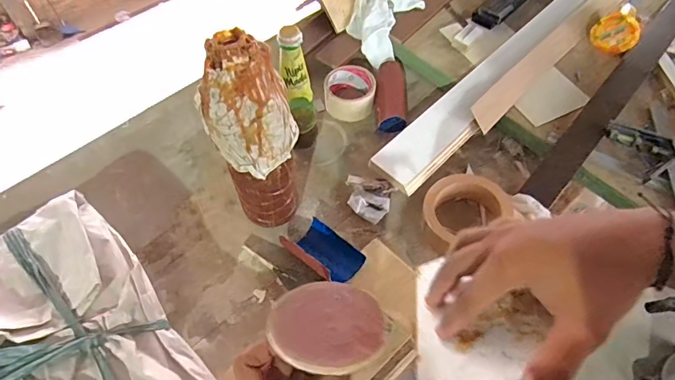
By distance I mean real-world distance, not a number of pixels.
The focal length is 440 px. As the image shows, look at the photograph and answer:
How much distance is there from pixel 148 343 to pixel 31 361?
0.11 meters

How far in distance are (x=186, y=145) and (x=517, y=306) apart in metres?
0.59

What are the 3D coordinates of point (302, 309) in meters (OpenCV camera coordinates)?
(-0.026, 0.088, 0.325)

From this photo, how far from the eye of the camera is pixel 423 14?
85.5cm

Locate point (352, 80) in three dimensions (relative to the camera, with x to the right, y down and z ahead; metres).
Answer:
(0.027, -0.195, 0.782)

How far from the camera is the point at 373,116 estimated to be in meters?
0.74

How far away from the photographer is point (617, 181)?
2.097 ft

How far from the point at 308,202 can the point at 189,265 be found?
0.20 metres

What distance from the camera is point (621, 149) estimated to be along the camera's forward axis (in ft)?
2.14

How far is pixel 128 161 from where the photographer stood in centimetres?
71.6

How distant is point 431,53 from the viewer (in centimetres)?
80.2

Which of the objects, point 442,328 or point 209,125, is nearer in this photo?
point 442,328

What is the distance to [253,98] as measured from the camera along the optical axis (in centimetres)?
44.4

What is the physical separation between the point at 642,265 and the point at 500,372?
0.348 ft

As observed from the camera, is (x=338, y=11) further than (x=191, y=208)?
Yes

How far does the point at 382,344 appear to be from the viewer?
304 millimetres

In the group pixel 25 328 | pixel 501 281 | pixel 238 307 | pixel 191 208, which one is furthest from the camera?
pixel 191 208

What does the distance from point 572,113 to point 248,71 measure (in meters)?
0.53

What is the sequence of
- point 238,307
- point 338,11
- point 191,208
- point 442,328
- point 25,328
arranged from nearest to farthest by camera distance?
1. point 442,328
2. point 25,328
3. point 238,307
4. point 191,208
5. point 338,11

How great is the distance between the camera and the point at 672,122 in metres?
0.70

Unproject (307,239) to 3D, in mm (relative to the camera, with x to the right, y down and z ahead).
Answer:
(-44, 72, 641)

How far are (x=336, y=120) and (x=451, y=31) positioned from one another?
282mm

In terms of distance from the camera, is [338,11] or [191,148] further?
[338,11]
